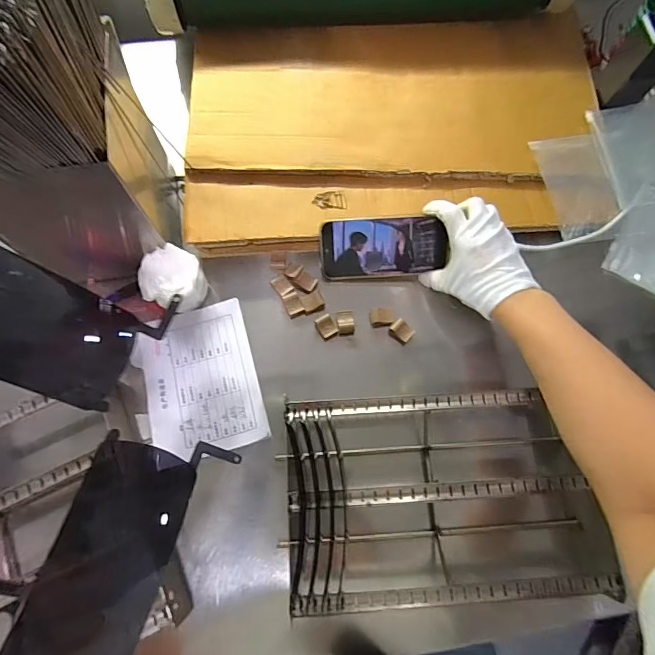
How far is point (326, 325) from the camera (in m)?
0.517
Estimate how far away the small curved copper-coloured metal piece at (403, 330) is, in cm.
52.0
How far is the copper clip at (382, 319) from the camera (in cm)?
53.0
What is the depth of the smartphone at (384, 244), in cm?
52.9
